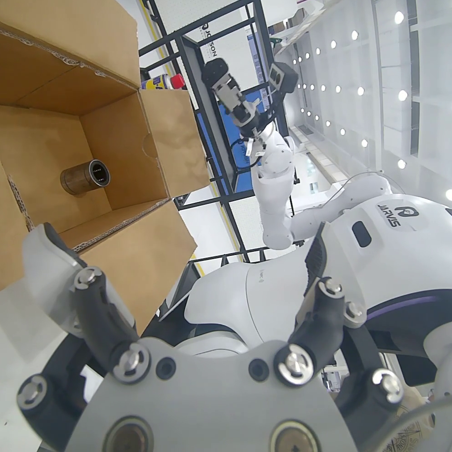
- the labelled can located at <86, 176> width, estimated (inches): 1.9
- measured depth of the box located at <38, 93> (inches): 12.4
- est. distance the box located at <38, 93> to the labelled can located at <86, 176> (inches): 5.6
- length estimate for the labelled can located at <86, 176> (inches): 3.3
